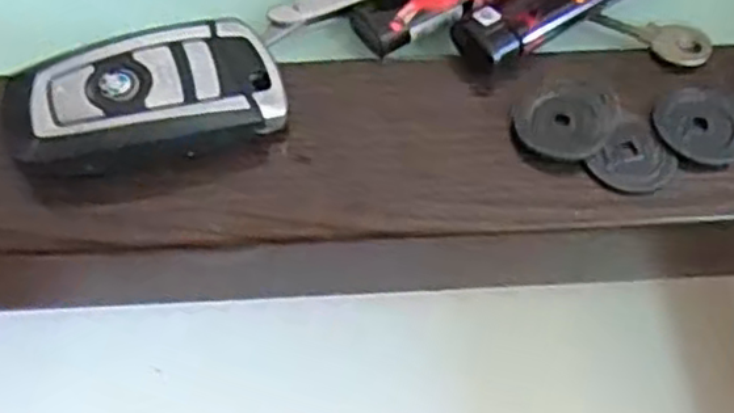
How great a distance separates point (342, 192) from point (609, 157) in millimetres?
75

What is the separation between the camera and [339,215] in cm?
24.3

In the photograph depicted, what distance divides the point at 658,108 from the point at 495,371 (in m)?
0.162

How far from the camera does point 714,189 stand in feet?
0.807

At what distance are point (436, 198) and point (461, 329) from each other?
15.8cm

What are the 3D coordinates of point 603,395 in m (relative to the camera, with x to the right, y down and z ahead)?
(0.098, 0.078, 0.378)

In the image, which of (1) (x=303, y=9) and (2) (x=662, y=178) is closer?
(2) (x=662, y=178)

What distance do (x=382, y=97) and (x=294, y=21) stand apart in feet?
0.129

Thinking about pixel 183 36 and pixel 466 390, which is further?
pixel 466 390

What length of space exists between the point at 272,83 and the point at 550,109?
79 mm

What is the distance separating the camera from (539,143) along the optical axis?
0.820 ft

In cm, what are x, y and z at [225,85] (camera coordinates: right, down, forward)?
(-3.9, -3.3, 24.3)

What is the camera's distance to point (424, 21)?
26.8 centimetres

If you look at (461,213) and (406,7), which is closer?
(461,213)

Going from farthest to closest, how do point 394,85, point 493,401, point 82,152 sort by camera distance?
point 493,401 → point 394,85 → point 82,152

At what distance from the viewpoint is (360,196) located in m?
0.246

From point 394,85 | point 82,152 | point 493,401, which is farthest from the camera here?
point 493,401

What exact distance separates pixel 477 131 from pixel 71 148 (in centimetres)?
11.1

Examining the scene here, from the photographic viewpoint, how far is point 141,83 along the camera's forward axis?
0.238m

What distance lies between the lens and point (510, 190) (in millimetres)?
245

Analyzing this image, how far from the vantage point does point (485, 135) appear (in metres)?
0.252

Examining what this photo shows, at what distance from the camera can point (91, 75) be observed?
0.241 m

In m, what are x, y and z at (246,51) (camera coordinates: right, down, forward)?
(-0.035, -0.044, 0.252)
